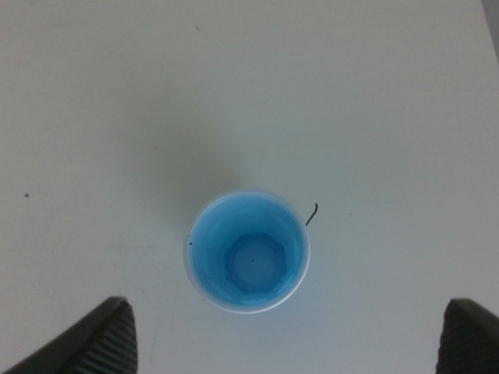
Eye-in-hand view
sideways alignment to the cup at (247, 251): Left: 0.7 in.
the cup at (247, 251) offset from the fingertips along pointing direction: 9.1 in.
